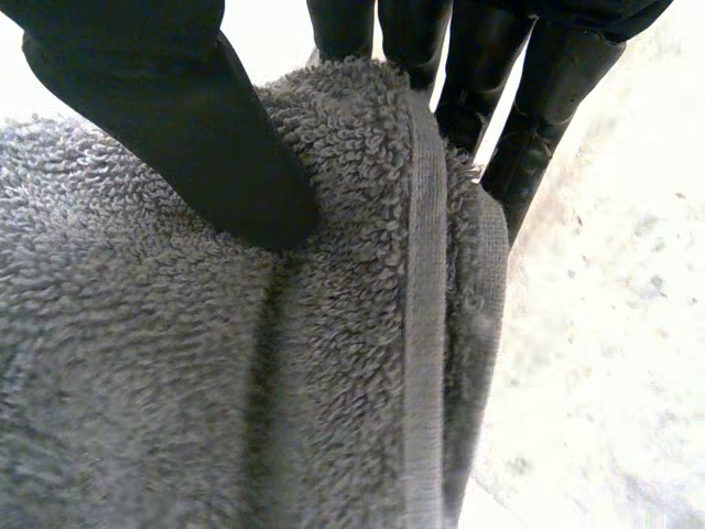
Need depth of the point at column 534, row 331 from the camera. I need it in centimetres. 65.8
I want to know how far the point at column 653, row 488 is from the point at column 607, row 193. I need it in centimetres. 40.2
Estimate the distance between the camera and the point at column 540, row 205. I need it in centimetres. 67.0
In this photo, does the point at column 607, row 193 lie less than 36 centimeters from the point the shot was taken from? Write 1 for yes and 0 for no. 0
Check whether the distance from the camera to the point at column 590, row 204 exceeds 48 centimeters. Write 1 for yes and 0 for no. 1
